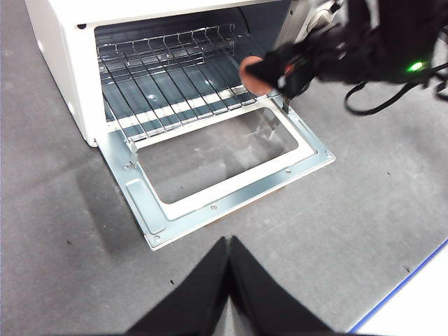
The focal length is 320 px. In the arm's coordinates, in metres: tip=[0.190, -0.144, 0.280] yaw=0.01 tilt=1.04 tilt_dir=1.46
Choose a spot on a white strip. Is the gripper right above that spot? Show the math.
White strip: at (412, 308)
Where the gripper would land: below the image
Gap right in the image ≈ 0.293 m
Gap up in the image ≈ 0.061 m
Image right, in the arm's axes = (cos(yaw), sin(yaw)) = (cos(0.01), sin(0.01)) = (1.000, 0.010)
Image up, in the arm's axes = (-sin(yaw), cos(yaw)) = (-0.010, 1.000)
Move = gap right * image right + gap up * image up = 0.293 * (1.000, 0.010) + 0.061 * (-0.010, 1.000) = (0.292, 0.064) m
Goal = tip + move = (0.190, -0.144) + (0.292, 0.064) = (0.482, -0.080) m
Distance to move = sqrt(0.292^2 + 0.064^2) = 0.299 m
Lined up (within 0.02 m)? 0.299 >= 0.02, so no
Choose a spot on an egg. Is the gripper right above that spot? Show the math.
Egg: at (257, 85)
Where the gripper would land: below the image
Gap right in the image ≈ 0.067 m
Gap up in the image ≈ 0.303 m
Image right, in the arm's axes = (cos(yaw), sin(yaw)) = (cos(0.01), sin(0.01)) = (1.000, 0.010)
Image up, in the arm's axes = (-sin(yaw), cos(yaw)) = (-0.010, 1.000)
Move = gap right * image right + gap up * image up = 0.067 * (1.000, 0.010) + 0.303 * (-0.010, 1.000) = (0.064, 0.304) m
Goal = tip + move = (0.190, -0.144) + (0.064, 0.304) = (0.254, 0.160) m
Distance to move = sqrt(0.064^2 + 0.304^2) = 0.311 m
Lined up (within 0.02 m)? 0.311 >= 0.02, so no
